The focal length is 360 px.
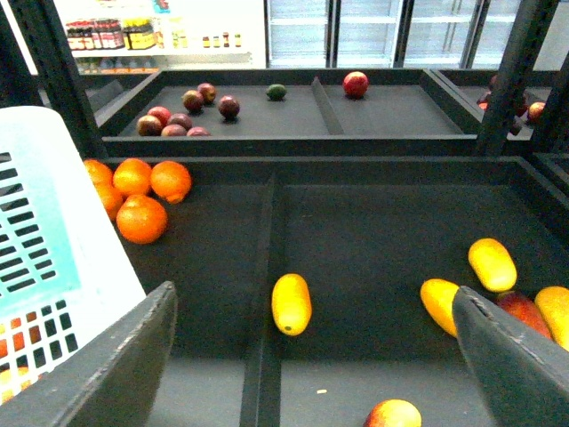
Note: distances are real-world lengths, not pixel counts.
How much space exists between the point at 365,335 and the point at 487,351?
0.497m

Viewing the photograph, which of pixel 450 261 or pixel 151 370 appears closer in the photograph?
pixel 151 370

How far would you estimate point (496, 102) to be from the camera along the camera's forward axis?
2.691 ft

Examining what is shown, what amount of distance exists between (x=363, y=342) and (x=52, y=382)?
530 mm

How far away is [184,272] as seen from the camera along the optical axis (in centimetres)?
66.4

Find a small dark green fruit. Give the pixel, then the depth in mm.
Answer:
[276, 92], 1422 mm

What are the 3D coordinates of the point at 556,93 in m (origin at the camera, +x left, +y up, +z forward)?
(-0.625, 0.285, 0.808)

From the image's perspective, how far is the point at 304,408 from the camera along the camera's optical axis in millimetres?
462

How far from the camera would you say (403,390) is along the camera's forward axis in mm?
480

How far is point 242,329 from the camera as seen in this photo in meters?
0.561

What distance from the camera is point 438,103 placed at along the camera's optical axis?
4.401 feet

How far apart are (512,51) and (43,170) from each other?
895 millimetres

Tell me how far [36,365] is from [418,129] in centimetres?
115.1

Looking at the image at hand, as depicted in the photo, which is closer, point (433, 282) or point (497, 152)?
point (433, 282)

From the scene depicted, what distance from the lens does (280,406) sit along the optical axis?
0.465 m

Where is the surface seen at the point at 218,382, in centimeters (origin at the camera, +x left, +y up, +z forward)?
(9.2, -22.8, 48.9)

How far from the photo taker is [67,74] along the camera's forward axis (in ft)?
2.724

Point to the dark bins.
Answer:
(391,230)
